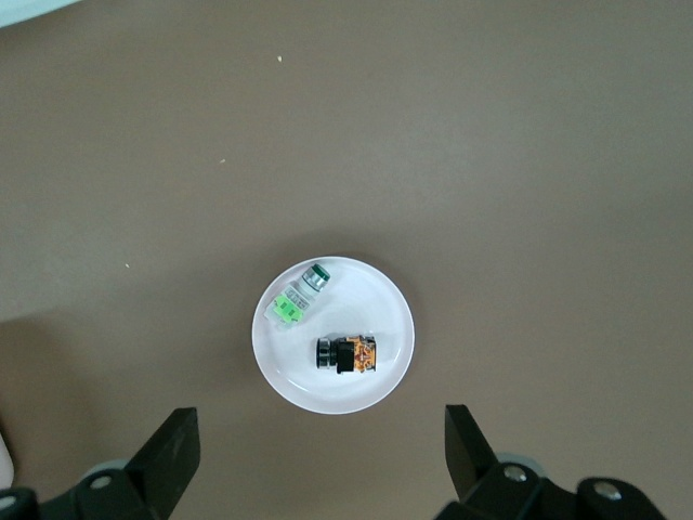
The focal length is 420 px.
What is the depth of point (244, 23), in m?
0.453
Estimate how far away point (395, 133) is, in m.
0.463
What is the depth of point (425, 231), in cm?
47.5
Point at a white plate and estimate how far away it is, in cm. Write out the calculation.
Pixel: (360, 302)
Edge pixels: (252, 335), (414, 335)
Size in pixels = 414 - 252 = 162 px
Real size: about 18.5 cm
Distance = focal length * real size / size in pixels = 420 * 18.5 / 162 = 48.0 cm
